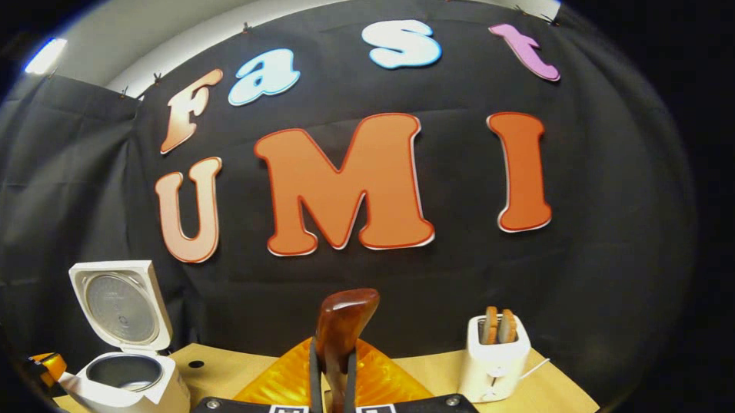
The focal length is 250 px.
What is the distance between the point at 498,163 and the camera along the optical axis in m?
0.442

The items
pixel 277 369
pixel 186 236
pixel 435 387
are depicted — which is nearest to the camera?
pixel 277 369

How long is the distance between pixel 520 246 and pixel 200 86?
1010 millimetres

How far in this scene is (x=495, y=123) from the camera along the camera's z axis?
1.462 feet

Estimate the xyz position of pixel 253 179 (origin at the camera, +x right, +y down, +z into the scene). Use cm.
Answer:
(-24.7, -7.3, 49.9)

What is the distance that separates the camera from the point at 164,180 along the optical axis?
22.14 inches

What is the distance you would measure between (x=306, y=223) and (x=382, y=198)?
15.9 cm

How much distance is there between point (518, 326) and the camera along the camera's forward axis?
382mm

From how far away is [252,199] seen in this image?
0.498m

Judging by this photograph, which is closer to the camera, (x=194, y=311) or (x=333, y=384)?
(x=333, y=384)

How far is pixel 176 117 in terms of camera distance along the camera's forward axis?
0.588m

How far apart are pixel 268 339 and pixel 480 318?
1.662 feet

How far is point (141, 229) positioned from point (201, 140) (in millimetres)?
439

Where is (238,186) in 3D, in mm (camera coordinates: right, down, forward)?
(-287, -56, 504)

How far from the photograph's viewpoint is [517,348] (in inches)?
12.24

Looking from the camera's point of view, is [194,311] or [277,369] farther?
[194,311]

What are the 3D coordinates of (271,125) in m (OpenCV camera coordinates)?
(-0.210, -0.215, 0.505)

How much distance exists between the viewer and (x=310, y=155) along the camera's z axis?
479 mm

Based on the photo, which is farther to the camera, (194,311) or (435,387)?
(194,311)

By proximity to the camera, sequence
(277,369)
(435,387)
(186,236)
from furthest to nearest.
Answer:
(186,236) → (435,387) → (277,369)

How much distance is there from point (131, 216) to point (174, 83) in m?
0.617

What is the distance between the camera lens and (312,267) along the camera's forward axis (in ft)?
1.578

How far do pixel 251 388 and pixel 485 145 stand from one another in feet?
1.723
